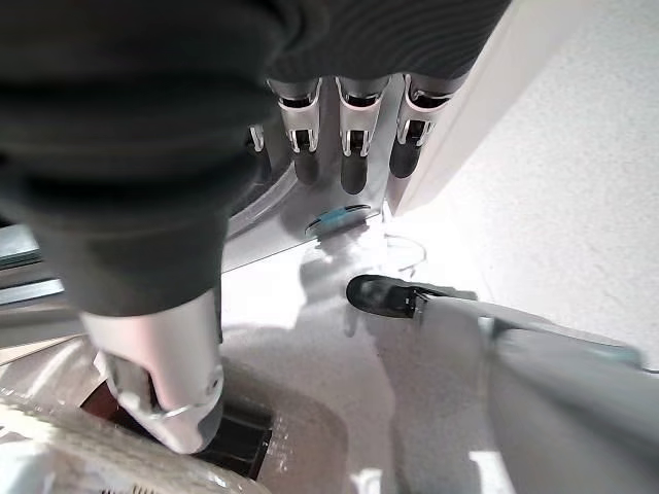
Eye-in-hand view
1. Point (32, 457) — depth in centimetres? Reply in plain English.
Point (32, 457) sits about 27.0 centimetres away.
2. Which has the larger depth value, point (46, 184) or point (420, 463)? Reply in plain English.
Point (420, 463) is further away.
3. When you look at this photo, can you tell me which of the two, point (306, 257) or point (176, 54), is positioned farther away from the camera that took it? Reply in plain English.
Point (306, 257) is deeper.
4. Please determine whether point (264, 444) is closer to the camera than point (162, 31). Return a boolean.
false
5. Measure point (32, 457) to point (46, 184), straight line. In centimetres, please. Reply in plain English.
34.0 centimetres
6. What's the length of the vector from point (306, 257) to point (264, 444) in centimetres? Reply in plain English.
Looks like 33.0 centimetres.
